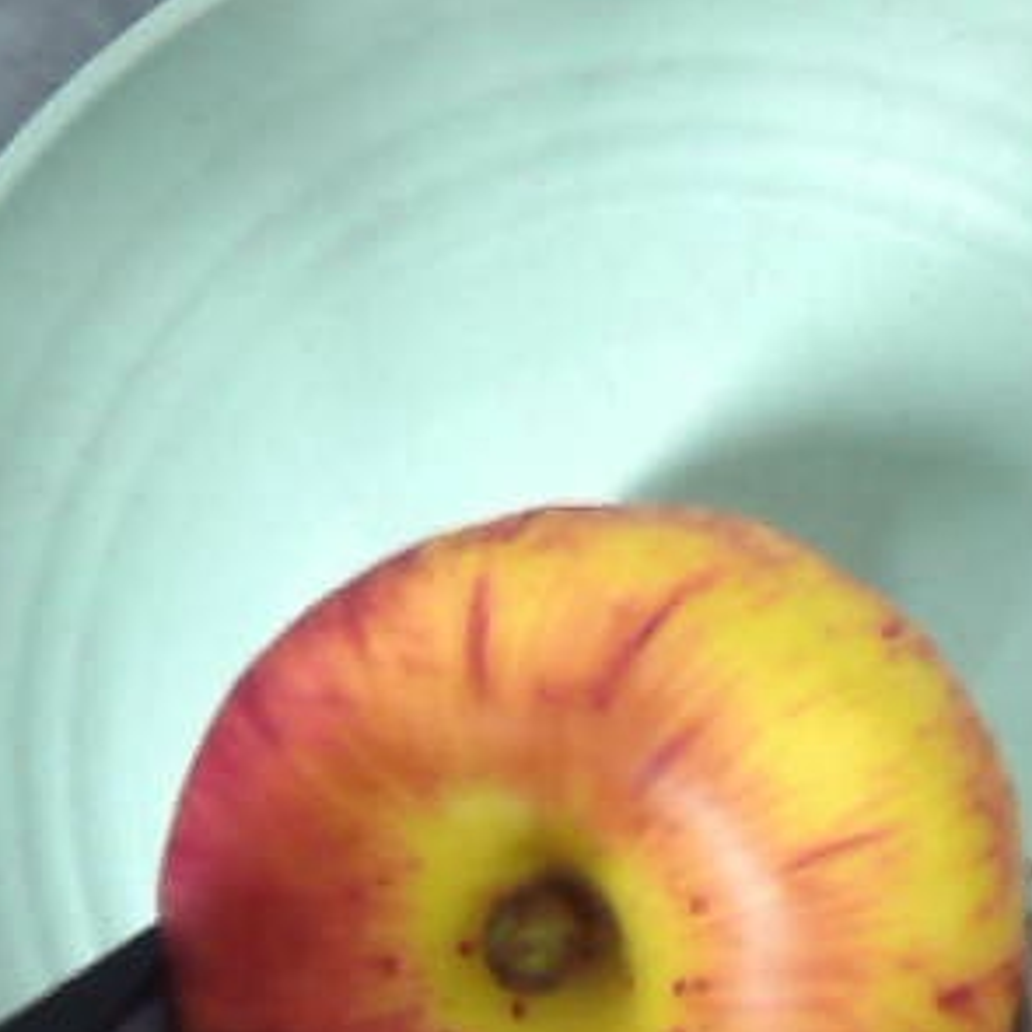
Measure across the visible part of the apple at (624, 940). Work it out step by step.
Real size ≈ 6.2 cm
Endpoints: (173, 978), (1024, 907)
Size in the image = √((1024 - 173)² + (978 - 907)²) = 854 px
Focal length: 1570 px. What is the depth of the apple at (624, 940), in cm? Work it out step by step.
Distance = focal length · real size / size in the image = 1570 · 6.2 / 854 = 11.4 cm
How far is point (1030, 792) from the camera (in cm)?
17.3
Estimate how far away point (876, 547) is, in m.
0.173
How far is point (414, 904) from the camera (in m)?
0.113
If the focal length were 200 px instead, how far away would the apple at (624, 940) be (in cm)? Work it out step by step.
Distance = focal length · real size / size in the image = 200 · 6.2 / 854 = 1.5 cm
